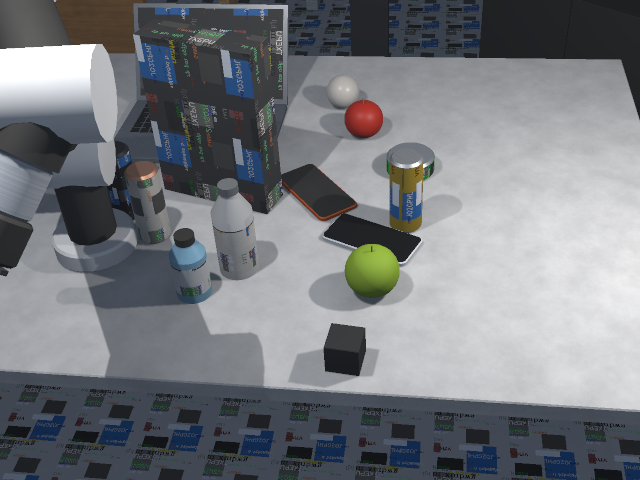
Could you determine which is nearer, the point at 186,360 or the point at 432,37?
the point at 186,360

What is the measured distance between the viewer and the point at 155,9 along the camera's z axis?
1.695 m

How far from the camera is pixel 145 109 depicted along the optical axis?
171.0 centimetres

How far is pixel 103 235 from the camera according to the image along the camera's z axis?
134.4cm

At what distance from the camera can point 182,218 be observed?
1.444 metres

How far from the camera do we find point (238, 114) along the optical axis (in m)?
1.331

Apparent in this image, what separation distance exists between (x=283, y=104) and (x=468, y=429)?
2.798 ft

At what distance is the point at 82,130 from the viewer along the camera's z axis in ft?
2.774

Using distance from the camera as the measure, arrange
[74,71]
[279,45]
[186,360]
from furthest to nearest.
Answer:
[279,45]
[186,360]
[74,71]

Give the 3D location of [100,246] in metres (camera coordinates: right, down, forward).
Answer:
(-0.347, 0.010, 1.340)

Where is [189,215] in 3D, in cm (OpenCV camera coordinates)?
(-22.3, -4.2, 144.9)

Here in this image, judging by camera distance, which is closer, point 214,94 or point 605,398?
point 605,398

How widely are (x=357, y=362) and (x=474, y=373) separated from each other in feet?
0.523

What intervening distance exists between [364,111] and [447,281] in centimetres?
42.3

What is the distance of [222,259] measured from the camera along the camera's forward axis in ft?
4.255

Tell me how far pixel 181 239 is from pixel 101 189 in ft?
0.593

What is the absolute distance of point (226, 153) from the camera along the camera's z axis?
139.3 centimetres

